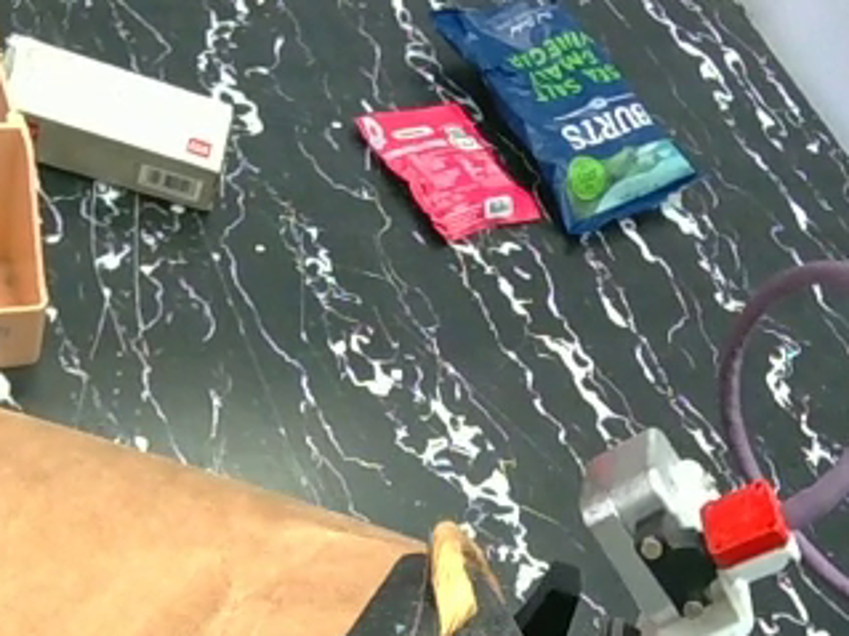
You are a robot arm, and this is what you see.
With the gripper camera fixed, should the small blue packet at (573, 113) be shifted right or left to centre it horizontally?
left
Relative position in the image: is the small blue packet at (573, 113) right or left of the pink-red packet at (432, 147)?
right
